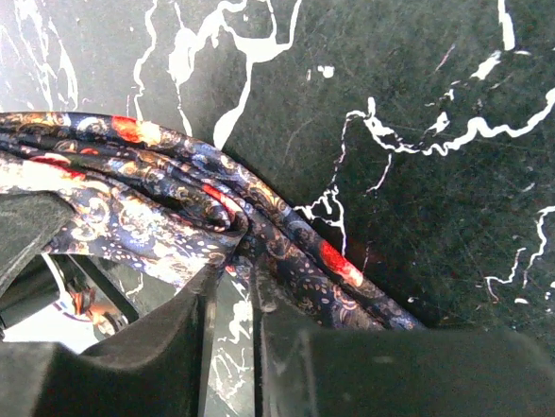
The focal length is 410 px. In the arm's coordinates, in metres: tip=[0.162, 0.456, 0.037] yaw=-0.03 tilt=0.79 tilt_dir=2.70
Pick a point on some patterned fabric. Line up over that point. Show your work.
Patterned fabric: at (176, 212)
Where the gripper would land: (237, 270)
Offset right in the image: about -0.016 m
Offset up in the image: about 0.025 m
Image right, in the arm's axes = (cos(yaw), sin(yaw)) = (cos(-0.03), sin(-0.03)) = (1.000, -0.030)
Image up, in the arm's axes = (-sin(yaw), cos(yaw)) = (0.030, 1.000)
Move = offset right * image right + offset up * image up = -0.016 * (1.000, -0.030) + 0.025 * (0.030, 1.000) = (-0.015, 0.025) m
Goal = tip + move = (0.162, 0.456) + (-0.015, 0.025) = (0.147, 0.481) m
Distance to move = sqrt((-0.015)^2 + 0.025^2) = 0.029 m
Lined up already (within 0.02 m)? 0.029 >= 0.02, so no
